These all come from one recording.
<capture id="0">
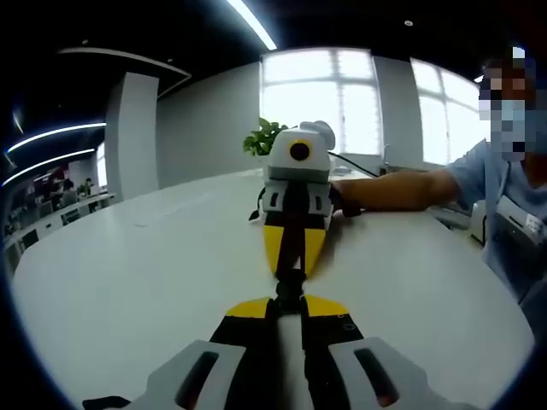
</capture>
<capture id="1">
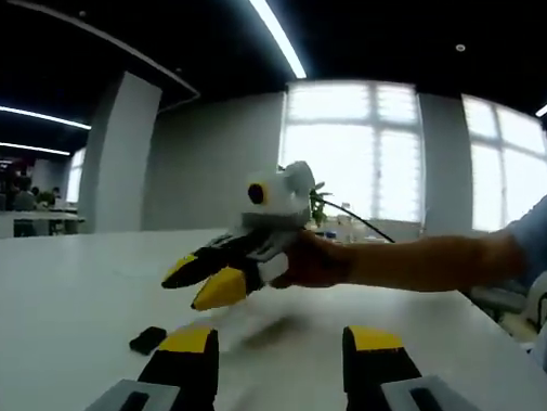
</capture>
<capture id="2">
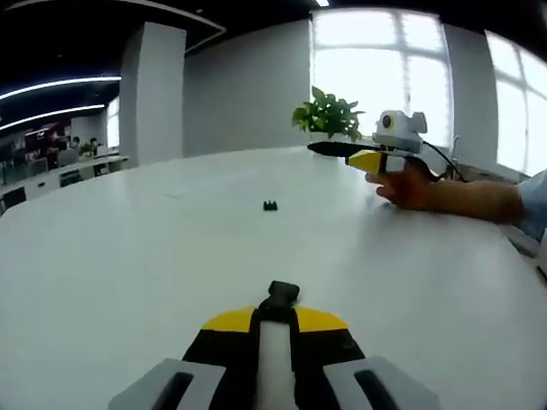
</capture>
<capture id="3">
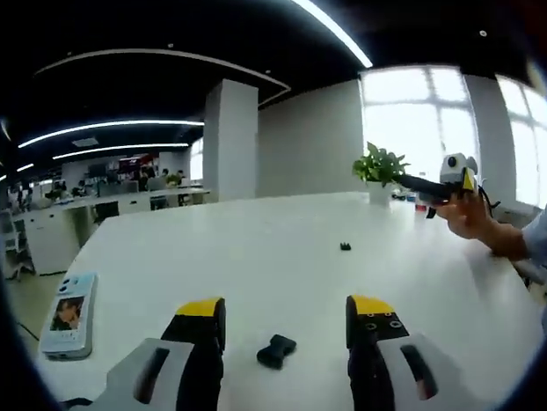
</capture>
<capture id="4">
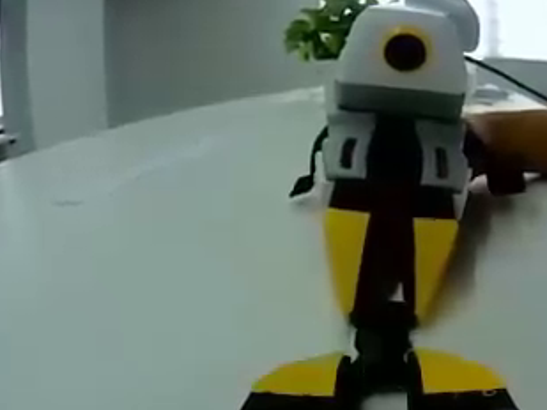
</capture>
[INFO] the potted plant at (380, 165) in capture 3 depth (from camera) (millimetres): 924
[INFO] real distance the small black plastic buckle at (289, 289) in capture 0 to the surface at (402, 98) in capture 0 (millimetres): 2617
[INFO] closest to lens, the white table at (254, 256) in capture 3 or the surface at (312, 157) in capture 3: white table at (254, 256) in capture 3
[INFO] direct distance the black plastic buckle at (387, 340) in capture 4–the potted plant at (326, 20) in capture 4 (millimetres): 995
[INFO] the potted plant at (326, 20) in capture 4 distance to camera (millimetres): 944
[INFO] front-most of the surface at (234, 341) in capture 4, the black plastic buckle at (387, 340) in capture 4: black plastic buckle at (387, 340) in capture 4
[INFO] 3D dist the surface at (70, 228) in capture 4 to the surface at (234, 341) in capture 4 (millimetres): 220
